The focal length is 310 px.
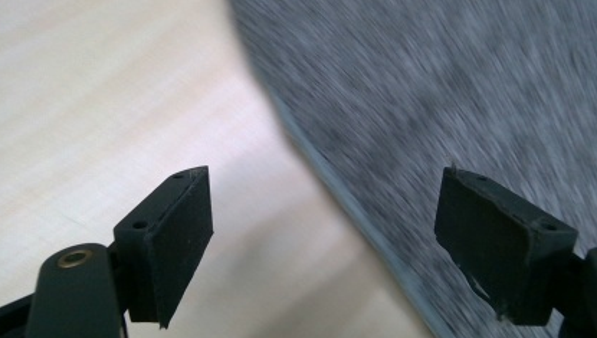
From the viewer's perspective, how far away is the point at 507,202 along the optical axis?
0.076 m

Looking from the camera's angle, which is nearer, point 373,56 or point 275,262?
point 275,262

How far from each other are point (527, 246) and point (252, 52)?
139 millimetres

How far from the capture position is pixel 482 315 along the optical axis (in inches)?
4.54

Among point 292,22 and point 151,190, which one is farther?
point 292,22

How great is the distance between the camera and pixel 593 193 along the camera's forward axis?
0.132 meters

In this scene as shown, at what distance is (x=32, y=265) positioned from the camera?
12.1 cm

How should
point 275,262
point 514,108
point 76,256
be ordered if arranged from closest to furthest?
point 76,256 < point 275,262 < point 514,108

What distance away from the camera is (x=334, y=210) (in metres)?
0.129

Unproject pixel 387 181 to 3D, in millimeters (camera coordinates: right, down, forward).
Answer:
(38, 6, 134)

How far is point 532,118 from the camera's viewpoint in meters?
0.145

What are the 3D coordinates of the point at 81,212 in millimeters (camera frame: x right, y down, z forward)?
(-90, 18, 128)

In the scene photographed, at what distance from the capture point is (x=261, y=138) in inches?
5.54

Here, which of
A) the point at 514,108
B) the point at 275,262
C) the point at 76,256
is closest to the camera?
the point at 76,256

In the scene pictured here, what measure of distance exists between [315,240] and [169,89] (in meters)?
0.099

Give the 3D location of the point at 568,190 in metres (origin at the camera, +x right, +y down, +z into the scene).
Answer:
(0.116, 0.009, 0.133)

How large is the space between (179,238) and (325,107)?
94mm

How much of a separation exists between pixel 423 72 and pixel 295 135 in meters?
0.072

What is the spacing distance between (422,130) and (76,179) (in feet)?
0.505

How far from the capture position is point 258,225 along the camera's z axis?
0.127 m

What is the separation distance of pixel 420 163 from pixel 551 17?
0.386ft

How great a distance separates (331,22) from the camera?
0.165 m

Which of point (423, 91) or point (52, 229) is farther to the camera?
point (423, 91)
